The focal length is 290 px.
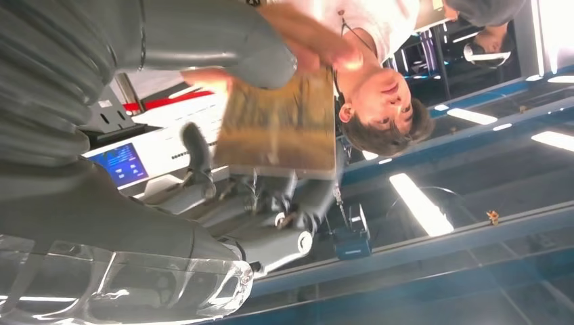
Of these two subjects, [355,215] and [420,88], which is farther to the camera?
[420,88]

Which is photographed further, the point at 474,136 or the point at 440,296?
the point at 474,136

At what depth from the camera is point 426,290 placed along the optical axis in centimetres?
211.0

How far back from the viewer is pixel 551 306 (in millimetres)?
1845

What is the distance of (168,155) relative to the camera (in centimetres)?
561.3

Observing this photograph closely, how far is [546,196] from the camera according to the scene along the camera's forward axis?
101.62 inches

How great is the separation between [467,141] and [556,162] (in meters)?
0.931

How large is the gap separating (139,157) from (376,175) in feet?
14.769

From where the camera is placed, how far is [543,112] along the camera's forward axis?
3400 millimetres

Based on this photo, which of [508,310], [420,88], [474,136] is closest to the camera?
[508,310]

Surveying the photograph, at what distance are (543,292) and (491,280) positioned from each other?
0.962 feet

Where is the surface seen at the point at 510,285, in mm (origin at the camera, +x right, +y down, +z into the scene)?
(1550, 829, 2001)

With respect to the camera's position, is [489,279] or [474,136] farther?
[474,136]

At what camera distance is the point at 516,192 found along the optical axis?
2758 mm

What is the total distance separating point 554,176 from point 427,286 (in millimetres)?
1803

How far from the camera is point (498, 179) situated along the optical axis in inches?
118.99

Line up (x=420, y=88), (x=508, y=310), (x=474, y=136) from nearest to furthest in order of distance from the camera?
(x=508, y=310) → (x=474, y=136) → (x=420, y=88)

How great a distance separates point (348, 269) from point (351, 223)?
450 mm

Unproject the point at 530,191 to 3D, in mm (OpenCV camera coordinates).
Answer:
(2289, 240, 2710)

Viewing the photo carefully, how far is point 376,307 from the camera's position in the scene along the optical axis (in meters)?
2.181

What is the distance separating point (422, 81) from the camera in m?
5.421

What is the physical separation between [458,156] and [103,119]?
150.45 inches

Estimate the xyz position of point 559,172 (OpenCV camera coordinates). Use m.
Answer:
(2.582, 0.069, 2.733)
